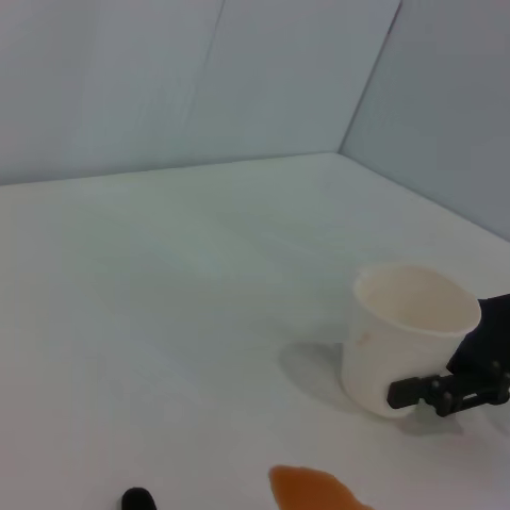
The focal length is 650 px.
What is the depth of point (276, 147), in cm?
82.4
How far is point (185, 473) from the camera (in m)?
0.32
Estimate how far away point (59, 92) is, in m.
0.53
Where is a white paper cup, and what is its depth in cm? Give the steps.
Location: (412, 316)
Endpoints: (347, 393), (437, 273)
Span in pixels = √((437 − 347)² + (393 − 273)²) = 150 px
Real span ≈ 9.7 cm
Distance = focal length × real span ÷ span in pixels = 650 × 9.7 ÷ 150 = 42.0 cm
